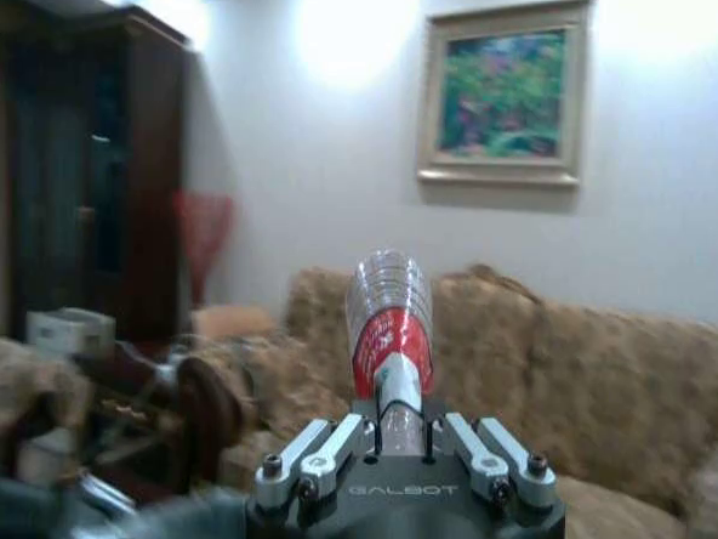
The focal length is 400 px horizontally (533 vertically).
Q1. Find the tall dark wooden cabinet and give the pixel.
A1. (x=93, y=166)

